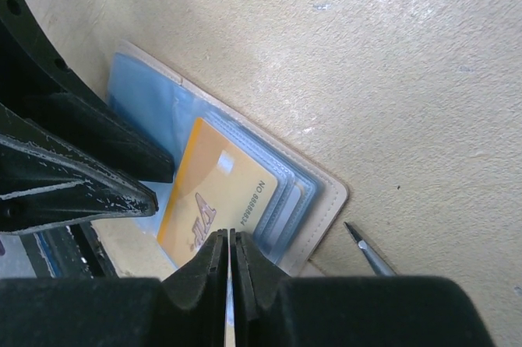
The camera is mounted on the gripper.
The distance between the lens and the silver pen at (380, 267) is 12.6 cm.
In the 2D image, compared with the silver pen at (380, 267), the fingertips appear higher.
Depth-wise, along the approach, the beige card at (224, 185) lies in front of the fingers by 1.8 cm.
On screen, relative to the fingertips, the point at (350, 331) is lower.
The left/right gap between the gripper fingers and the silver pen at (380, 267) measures 5.6 cm to the right.
